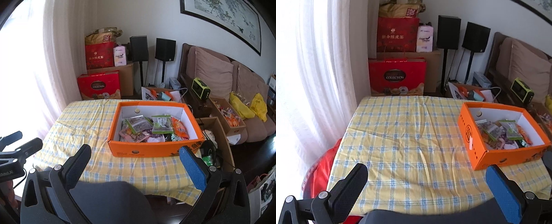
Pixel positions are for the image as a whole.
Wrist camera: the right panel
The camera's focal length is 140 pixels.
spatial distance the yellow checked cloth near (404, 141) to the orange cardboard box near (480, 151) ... 18 centimetres
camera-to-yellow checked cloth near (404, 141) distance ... 35 centimetres
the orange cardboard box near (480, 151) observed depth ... 26 centimetres
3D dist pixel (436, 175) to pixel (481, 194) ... 11 centimetres
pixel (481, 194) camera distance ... 23 centimetres
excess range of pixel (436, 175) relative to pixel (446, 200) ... 5 centimetres
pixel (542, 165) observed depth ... 27 centimetres
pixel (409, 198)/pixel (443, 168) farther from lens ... Pixel (443, 168)
